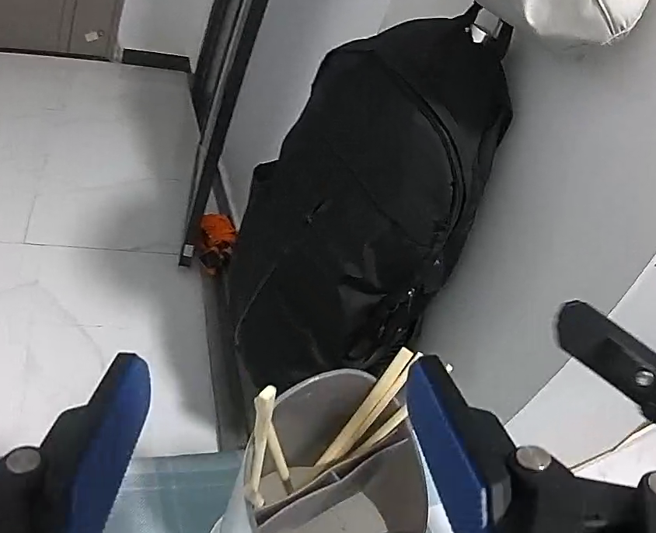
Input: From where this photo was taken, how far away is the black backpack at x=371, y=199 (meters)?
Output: 0.417 m
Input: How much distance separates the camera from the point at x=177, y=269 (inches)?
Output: 43.4 in
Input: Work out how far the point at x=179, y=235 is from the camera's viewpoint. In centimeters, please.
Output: 120.1 cm
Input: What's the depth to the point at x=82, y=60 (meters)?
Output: 1.902 m
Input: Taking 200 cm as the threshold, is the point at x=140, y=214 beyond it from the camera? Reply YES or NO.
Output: NO
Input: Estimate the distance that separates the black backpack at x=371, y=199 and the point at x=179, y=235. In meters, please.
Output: 0.889 m
